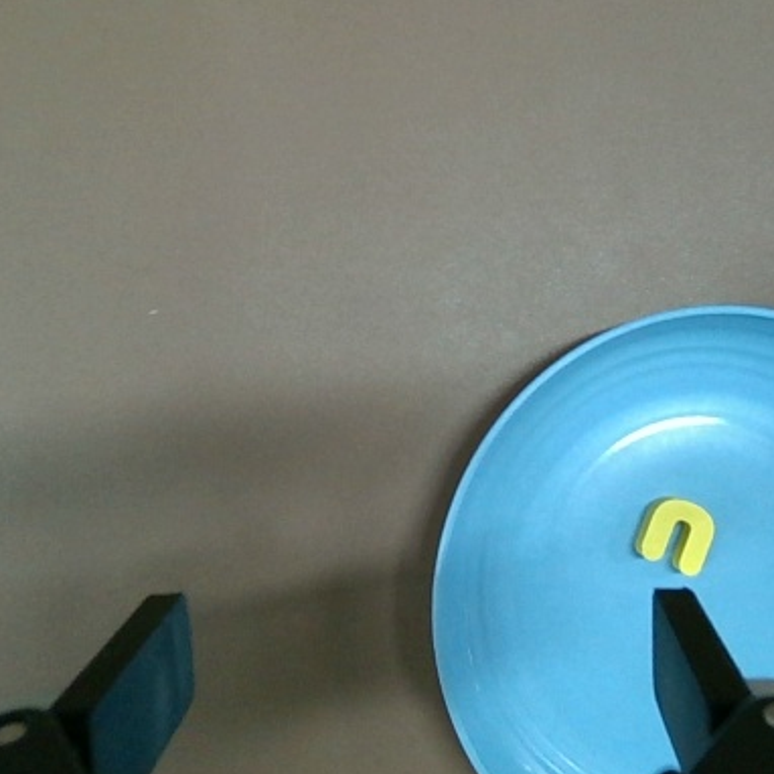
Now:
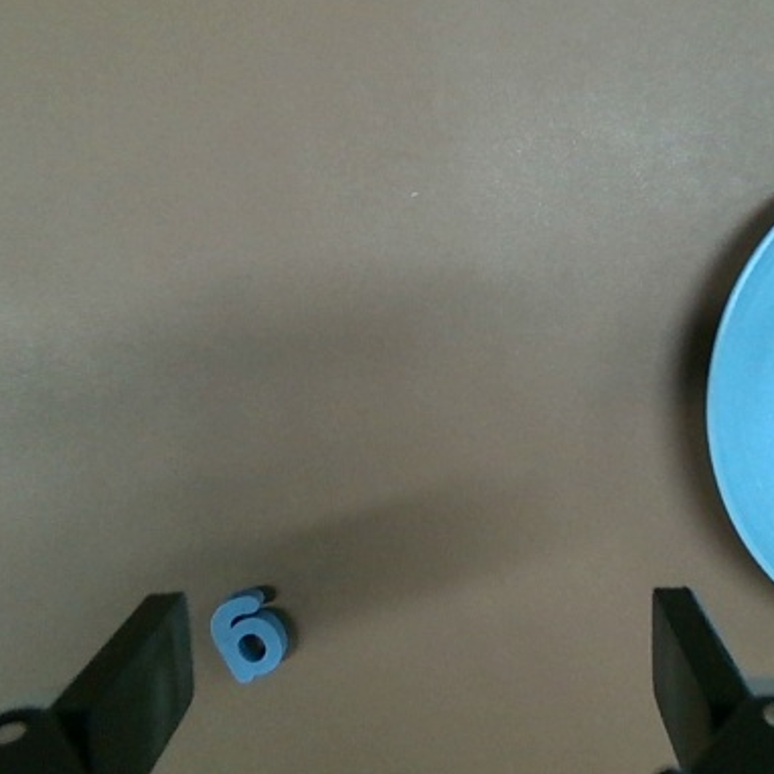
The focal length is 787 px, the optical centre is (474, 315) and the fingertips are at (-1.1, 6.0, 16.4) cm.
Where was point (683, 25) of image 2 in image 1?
[466, 167]
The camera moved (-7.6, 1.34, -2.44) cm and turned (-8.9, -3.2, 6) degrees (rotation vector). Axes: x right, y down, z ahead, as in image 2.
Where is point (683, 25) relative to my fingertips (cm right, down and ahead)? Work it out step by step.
Match in image 1: (466, 167)
Lens distortion: small
Corrected for the turn = (466, 167) rotated by (8.9, 3.2, -6) degrees = (488, 35)
Shift in x = 488 − 683 = -195 px
Pixels from centre = 488 − 474 = 14 px
Depth = (focal length × move right − pixels from centre × move ahead) / shift = (787 × (-7.6) − 14 × (-2.44)) / (-195) = (-5981.2 − (-34.16)) / (-195) = -5947.04 / (-195) = 30.5 cm
Right of the camera = (x − centre x) × depth / focal length = (683 − 474) × 30.5 / 787 = 8.1 cm
Down from the camera = (y − centre y) × depth / focal length = (25 − 315) × 30.5 / 787 = -11.2 cm
From the fingertips = (right, down, depth) − fingertips = (8.1, -11.2, 30.5) − (-1.1, 6.0, 16.4) = (9.2, -17.2, 14.1) cm
Between the fingers? no
